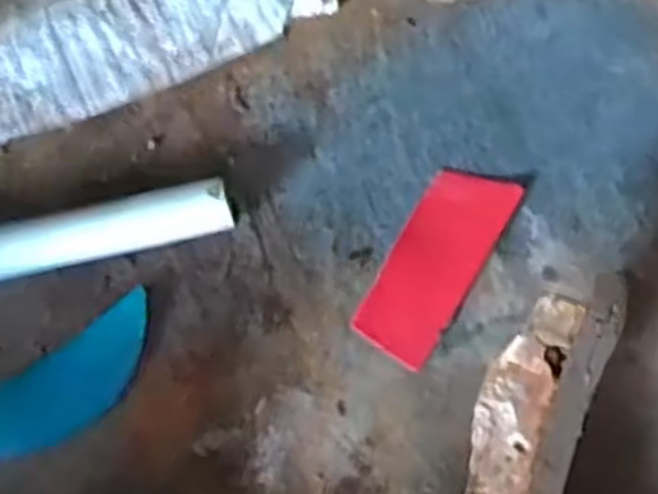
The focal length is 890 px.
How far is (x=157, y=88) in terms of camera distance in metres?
0.49

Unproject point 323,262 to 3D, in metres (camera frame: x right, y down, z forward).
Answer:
(-0.003, 0.008, 0.468)

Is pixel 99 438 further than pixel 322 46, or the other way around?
pixel 322 46

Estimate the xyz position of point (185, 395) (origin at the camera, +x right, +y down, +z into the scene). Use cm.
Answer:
(-7.1, 7.3, 44.6)

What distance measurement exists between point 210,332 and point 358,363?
0.08 metres

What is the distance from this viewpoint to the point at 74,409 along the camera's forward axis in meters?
0.44

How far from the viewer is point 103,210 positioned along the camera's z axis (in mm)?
456

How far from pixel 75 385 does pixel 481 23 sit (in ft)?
0.96

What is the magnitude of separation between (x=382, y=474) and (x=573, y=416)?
0.11m

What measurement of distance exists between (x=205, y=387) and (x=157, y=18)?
0.21 meters

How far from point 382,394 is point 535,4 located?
0.23 meters

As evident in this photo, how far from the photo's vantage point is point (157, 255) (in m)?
0.47

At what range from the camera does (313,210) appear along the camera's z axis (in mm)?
474

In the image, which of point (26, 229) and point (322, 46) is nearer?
point (26, 229)

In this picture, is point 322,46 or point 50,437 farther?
point 322,46

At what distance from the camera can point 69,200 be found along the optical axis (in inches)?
18.73

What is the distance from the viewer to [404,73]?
1.612 ft

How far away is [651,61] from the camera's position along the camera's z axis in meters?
0.49

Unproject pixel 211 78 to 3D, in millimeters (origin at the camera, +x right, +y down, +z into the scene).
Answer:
(-66, -95, 494)

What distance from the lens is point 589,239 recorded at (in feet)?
1.53

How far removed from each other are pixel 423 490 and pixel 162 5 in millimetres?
295
